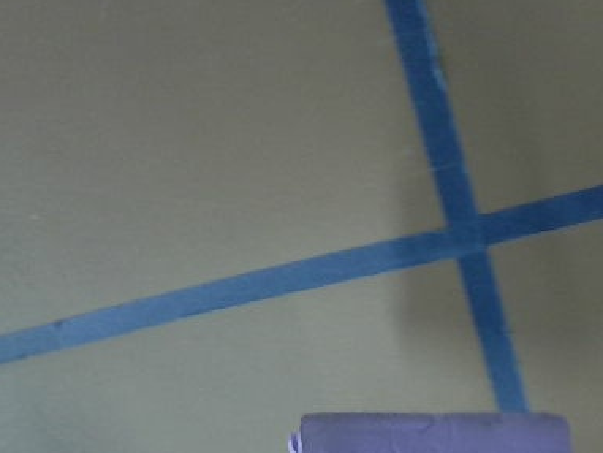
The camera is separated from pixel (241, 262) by 23 centimetres.
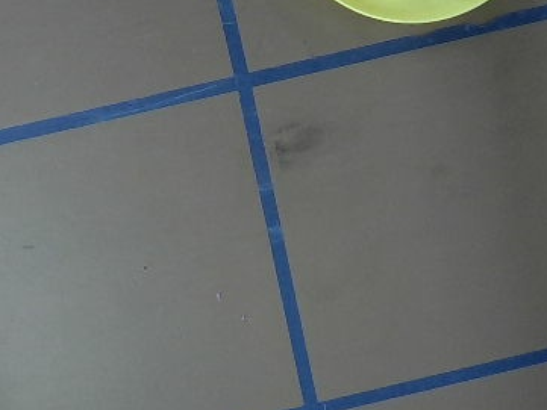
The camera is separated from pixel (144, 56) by 45 centimetres.
